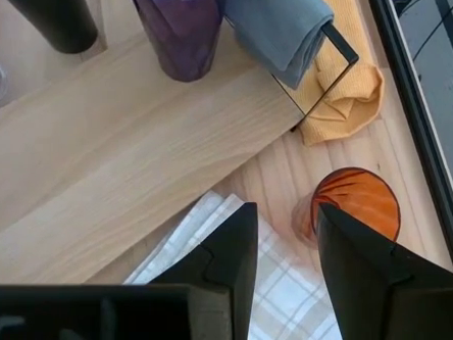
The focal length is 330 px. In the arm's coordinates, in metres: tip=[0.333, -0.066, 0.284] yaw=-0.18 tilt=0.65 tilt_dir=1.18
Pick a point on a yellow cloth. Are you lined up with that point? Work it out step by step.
Yellow cloth: pixel (348, 109)
Spot straight below the gripper: (232, 239)
Offset right in the image ≈ 0.153 m
Offset up in the image ≈ 0.171 m
Image right, in the arm's axes = (cos(yaw), sin(yaw)) = (cos(-0.18), sin(-0.18)) = (0.984, -0.179)
Image up, in the arm's axes = (-sin(yaw), cos(yaw)) = (0.179, 0.984)
Move = offset right × image right + offset up × image up = 0.153 × (0.984, -0.179) + 0.171 × (0.179, 0.984) = (0.181, 0.141) m
New position = tip + move = (0.333, -0.066) + (0.181, 0.141) = (0.514, 0.075) m
Distance to move = √(0.181² + 0.141²) = 0.229 m
Lined up (within 0.02 m)? 0.229 ≥ 0.02, so no
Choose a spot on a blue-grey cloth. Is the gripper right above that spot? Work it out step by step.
Blue-grey cloth: pixel (278, 12)
Spot straight below the gripper: (232, 239)
Offset right in the image ≈ 0.024 m
Offset up in the image ≈ 0.183 m
Image right, in the arm's axes = (cos(yaw), sin(yaw)) = (cos(-0.18), sin(-0.18)) = (0.984, -0.179)
Image up, in the arm's axes = (-sin(yaw), cos(yaw)) = (0.179, 0.984)
Move = offset right × image right + offset up × image up = 0.024 × (0.984, -0.179) + 0.183 × (0.179, 0.984) = (0.056, 0.176) m
New position = tip + move = (0.333, -0.066) + (0.056, 0.176) = (0.389, 0.110) m
Distance to move = √(0.056² + 0.176²) = 0.185 m
Lined up (within 0.02 m)? 0.185 ≥ 0.02, so no
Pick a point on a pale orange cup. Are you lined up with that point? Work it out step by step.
Pale orange cup: pixel (352, 188)
Spot straight below the gripper: (232, 239)
Offset right in the image ≈ 0.125 m
Offset up in the image ≈ 0.053 m
Image right, in the arm's axes = (cos(yaw), sin(yaw)) = (cos(-0.18), sin(-0.18)) = (0.984, -0.179)
Image up, in the arm's axes = (-sin(yaw), cos(yaw)) = (0.179, 0.984)
Move = offset right × image right + offset up × image up = 0.125 × (0.984, -0.179) + 0.053 × (0.179, 0.984) = (0.132, 0.030) m
New position = tip + move = (0.333, -0.066) + (0.132, 0.030) = (0.465, -0.036) m
Distance to move = √(0.132² + 0.030²) = 0.135 m
Lined up (within 0.02 m)? 0.135 ≥ 0.02, so no
